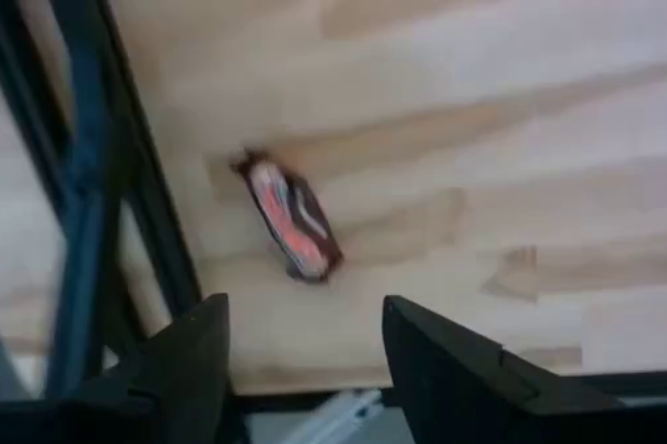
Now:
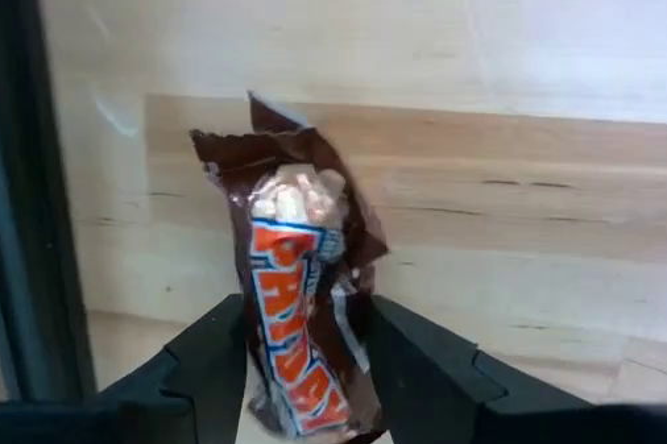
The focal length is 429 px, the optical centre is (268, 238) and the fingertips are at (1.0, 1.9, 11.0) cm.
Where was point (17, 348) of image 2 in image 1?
[174, 285]
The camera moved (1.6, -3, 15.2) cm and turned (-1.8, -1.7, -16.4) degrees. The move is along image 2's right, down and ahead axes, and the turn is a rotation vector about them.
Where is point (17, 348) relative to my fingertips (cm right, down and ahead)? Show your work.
In image 1: (174, 285)
Lens distortion: small
With the camera's turn undone = (174, 285) rotated by (1.8, 1.7, 16.4) degrees = (180, 245)
Shift in x = 180 − 17 = 163 px
Pixels from centre = 180 − 268 = -88 px
Depth = (focal length × move right − pixels from centre × move ahead) ÷ shift = (429 × 1.6 − (-88) × 15.2) ÷ 163 = (686.4 − (-1337.6)) ÷ 163 = 2024 ÷ 163 = 12.4 cm
Right of the camera = (x − centre x) × depth ÷ focal length = (17 − 268) × 12.4 ÷ 429 = -7.3 cm
Down from the camera = (y − centre y) × depth ÷ focal length = (348 − 238) × 12.4 ÷ 429 = 3.2 cm
From the fingertips = (right, down, depth) − fingertips = (-7.3, 3.2, 12.4) − (1.0, 1.9, 11.0) = (-8.3, 1.3, 1.4) cm
Would closing now pinch that exact spot? no
